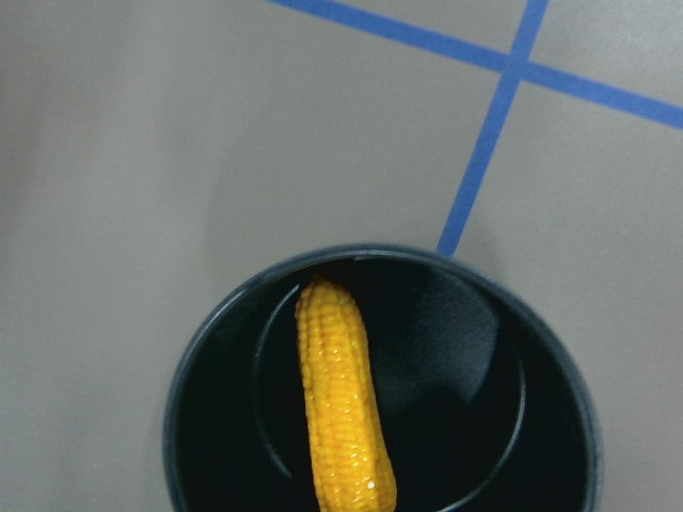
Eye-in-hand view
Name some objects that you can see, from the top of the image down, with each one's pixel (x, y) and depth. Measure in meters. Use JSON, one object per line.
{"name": "black bowl", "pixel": [481, 406], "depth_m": 0.269}
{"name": "yellow corn cob", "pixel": [352, 472], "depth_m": 0.234}

